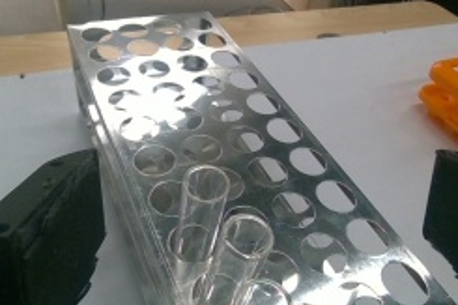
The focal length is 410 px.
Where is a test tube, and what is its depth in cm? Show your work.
Position in the image: (245, 234)
Edges: (213, 258), (252, 275)
Apparent span = √((252 − 213)² + (275 − 258)²) = 43 px
Physical span ≈ 1.3 cm
Distance = focal length × physical span ÷ apparent span = 410 × 1.3 ÷ 43 = 12.4 cm
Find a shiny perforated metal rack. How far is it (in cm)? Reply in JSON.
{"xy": [182, 107], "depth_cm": 21.6}
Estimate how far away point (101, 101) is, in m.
0.213
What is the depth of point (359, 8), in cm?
57.4
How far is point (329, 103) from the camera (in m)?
0.364
